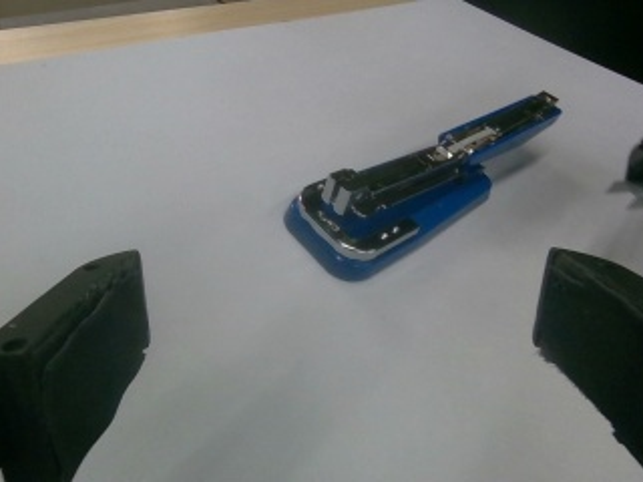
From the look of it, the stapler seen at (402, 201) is 0.228m from the camera.
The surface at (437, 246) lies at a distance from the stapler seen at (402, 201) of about 0.035m.
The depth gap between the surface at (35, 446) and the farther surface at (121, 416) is 0.090m.
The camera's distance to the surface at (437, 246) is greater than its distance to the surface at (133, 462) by 0.102m.
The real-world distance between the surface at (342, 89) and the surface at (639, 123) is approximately 0.282m.
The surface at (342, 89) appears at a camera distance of 0.346m.
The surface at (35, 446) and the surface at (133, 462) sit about 0.096m from each other.
